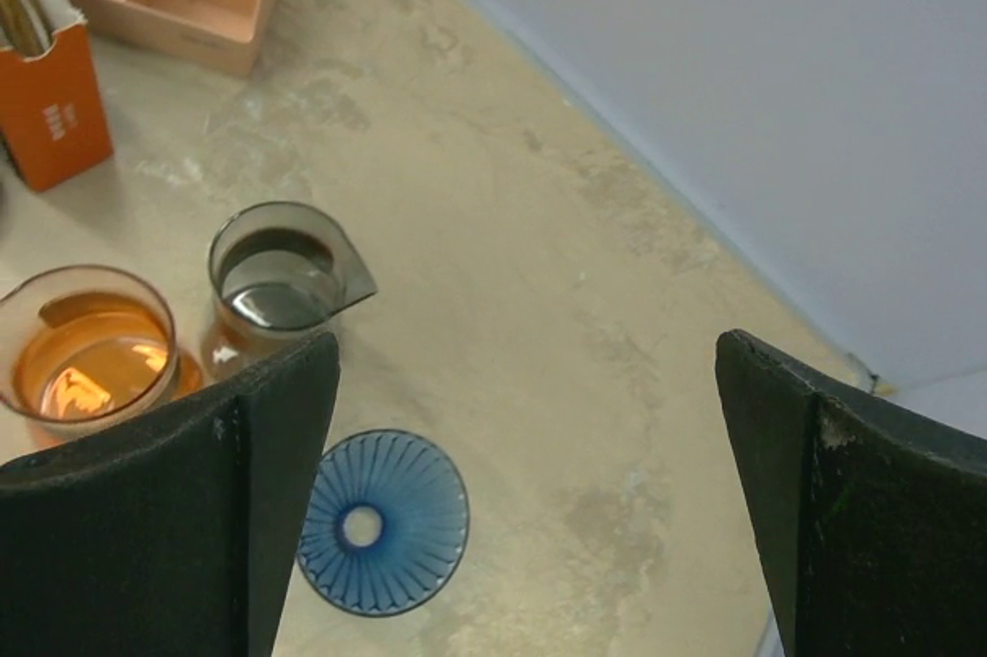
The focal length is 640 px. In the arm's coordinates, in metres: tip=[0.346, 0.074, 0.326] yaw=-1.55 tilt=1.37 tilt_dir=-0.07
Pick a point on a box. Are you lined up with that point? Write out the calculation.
Box: pixel (52, 113)
Where the gripper would land, going straight down: (347, 491)
Gap right in the image ≈ -0.194 m
Gap up in the image ≈ 0.190 m
Image right, in the arm's axes = (cos(yaw), sin(yaw)) = (cos(-1.55), sin(-1.55)) = (0.021, -1.000)
Image up, in the arm's axes = (-sin(yaw), cos(yaw)) = (1.000, 0.021)
Move = gap right × image right + gap up × image up = -0.194 × (0.021, -1.000) + 0.190 × (1.000, 0.021) = (0.186, 0.198) m
Target = tip + move = (0.346, 0.074) + (0.186, 0.198) = (0.532, 0.272) m
Distance to move = √(0.186² + 0.198²) = 0.272 m
Lined up (within 0.02 m)? 0.272 ≥ 0.02, so no
